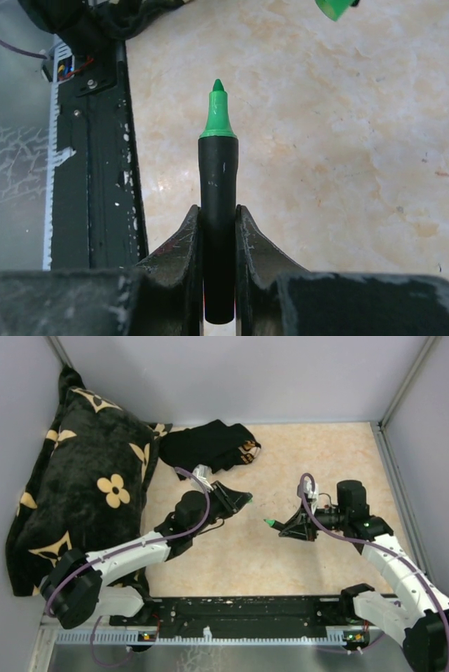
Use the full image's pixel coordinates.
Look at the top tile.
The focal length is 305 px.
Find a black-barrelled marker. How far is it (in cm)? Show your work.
Pixel: (218, 210)
Edge pixels: (201, 201), (236, 201)
Span in pixels = 236 - 201 = 35 px
True span ≈ 1.4 cm
Depth = focal length · true span / span in pixels = 305 · 1.4 / 35 = 12.2 cm
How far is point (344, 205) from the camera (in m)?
0.305
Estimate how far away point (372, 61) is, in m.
0.360
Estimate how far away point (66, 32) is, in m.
0.437
